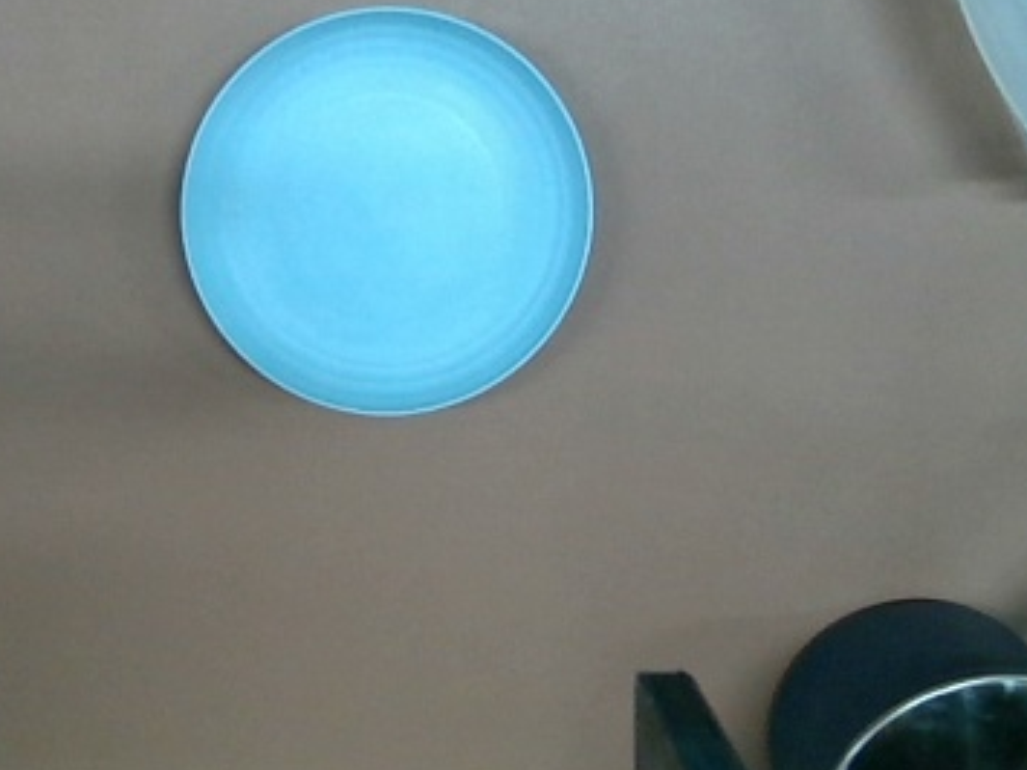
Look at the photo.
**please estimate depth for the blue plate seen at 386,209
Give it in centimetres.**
56.2

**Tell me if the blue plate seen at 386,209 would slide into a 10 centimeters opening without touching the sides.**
no

